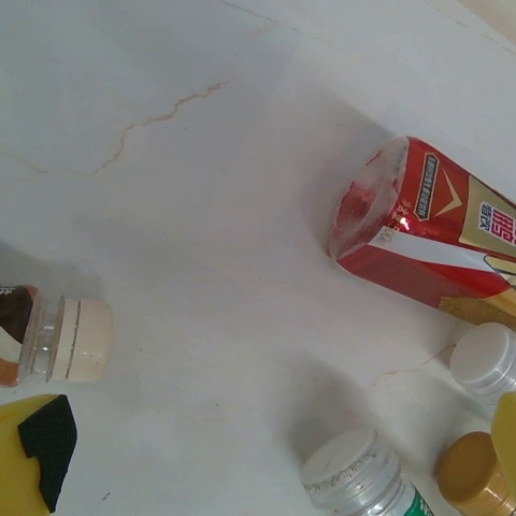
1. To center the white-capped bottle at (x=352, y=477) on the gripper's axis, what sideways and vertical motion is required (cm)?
2.9 centimetres right; 7.8 centimetres down.
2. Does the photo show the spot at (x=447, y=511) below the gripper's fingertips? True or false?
True.
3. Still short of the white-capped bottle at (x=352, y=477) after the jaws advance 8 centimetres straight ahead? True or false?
False.
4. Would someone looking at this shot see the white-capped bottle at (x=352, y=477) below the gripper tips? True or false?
True.
